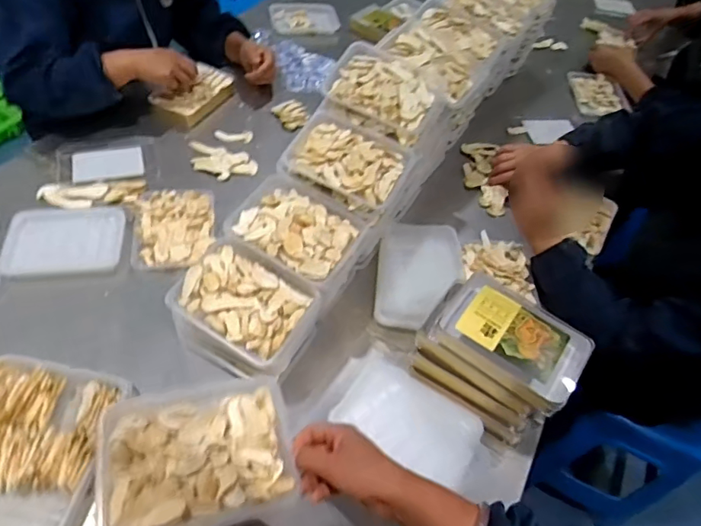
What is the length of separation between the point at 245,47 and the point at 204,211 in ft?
1.625

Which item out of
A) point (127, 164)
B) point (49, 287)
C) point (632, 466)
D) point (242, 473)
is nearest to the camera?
point (242, 473)

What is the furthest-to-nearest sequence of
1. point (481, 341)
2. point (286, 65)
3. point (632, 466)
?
point (632, 466)
point (286, 65)
point (481, 341)

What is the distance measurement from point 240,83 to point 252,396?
36.35 inches

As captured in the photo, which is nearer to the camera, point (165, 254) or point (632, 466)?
point (165, 254)

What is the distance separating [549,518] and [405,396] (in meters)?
0.987

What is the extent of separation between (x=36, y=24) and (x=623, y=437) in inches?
59.56

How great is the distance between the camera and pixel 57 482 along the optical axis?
2.131 feet

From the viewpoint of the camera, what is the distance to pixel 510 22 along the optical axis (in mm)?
1084

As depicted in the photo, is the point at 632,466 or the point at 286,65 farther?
the point at 632,466

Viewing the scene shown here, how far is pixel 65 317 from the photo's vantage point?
821mm

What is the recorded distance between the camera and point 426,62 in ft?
2.992

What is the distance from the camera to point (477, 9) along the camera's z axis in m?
1.068

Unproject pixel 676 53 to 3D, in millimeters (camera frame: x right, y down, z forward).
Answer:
(891, -572, 1402)

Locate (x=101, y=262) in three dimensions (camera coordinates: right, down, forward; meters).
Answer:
(-0.425, -0.001, 0.876)

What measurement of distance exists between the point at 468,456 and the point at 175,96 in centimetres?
97.2

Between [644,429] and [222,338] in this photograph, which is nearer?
[222,338]

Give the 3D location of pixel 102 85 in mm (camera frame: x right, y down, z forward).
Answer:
(-495, -354, 1023)

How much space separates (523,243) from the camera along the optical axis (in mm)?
983

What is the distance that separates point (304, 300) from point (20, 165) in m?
0.682

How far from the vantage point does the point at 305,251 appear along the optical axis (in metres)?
0.741

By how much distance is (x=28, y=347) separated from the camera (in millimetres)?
782

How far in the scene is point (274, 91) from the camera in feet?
4.112
